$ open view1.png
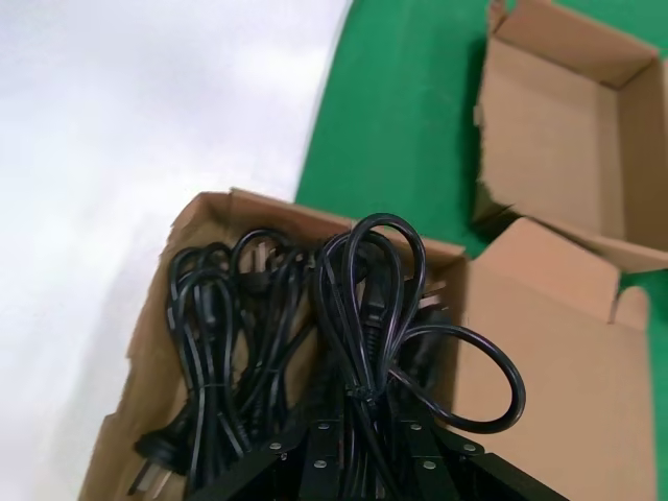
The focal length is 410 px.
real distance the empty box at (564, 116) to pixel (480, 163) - 7 inches
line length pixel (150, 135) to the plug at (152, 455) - 10 inches
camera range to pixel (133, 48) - 14 inches
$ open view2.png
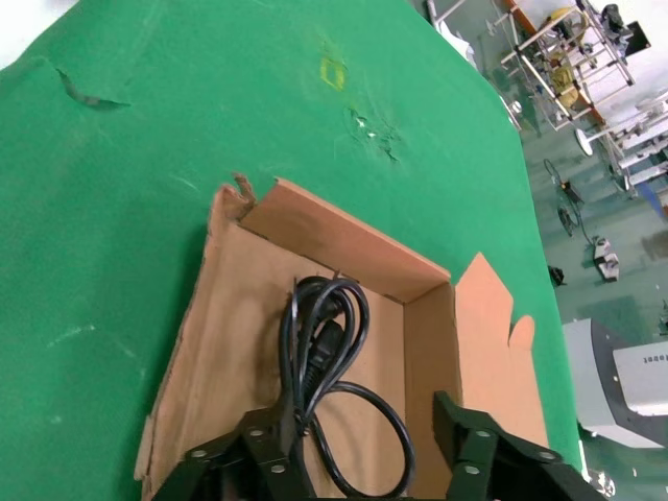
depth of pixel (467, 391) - 12 inches
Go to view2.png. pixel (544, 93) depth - 163 inches
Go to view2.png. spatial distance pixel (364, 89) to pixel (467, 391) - 13 inches
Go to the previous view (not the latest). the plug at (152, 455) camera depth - 10 inches
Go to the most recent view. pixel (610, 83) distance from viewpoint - 163 inches
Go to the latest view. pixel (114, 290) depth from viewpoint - 9 inches
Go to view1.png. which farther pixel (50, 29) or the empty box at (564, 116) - The empty box at (564, 116)
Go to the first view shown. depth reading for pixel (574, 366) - 13 inches
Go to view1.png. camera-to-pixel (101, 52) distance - 14 inches
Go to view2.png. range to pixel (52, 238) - 8 inches
